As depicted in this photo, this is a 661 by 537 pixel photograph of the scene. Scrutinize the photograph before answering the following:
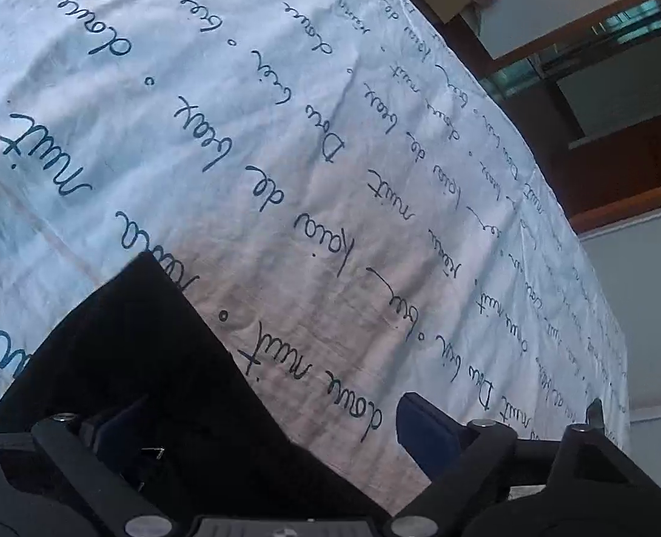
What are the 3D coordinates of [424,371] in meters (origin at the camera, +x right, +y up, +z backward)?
(0.058, -0.062, -0.267)

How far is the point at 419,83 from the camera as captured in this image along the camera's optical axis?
1.213 feet

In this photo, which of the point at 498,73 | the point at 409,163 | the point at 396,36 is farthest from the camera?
the point at 498,73

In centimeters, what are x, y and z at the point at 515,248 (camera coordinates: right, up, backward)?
(17.9, 2.0, -41.0)

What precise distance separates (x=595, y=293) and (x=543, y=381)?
0.976ft

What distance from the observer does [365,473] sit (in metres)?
0.217

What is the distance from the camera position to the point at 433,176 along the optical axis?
1.104 feet

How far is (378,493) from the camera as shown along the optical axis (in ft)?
0.719

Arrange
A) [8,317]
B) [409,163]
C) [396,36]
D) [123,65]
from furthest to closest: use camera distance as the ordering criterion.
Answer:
[396,36], [409,163], [123,65], [8,317]

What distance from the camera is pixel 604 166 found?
2.148m

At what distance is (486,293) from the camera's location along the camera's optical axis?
1.136 feet

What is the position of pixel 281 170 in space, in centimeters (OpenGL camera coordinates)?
(-2.5, 5.1, -22.9)

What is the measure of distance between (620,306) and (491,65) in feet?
5.240

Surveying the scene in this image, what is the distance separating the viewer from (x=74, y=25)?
161 mm

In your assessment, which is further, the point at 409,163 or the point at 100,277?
the point at 409,163

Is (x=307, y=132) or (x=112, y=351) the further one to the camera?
(x=307, y=132)

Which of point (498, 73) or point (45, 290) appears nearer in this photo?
point (45, 290)

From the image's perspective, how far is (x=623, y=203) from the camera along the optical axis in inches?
54.24

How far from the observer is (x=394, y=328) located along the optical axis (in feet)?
0.845

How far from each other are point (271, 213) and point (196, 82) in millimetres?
77

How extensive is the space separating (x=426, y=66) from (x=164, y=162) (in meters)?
0.305

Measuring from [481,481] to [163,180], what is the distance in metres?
0.164

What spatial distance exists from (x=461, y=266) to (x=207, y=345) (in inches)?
8.75
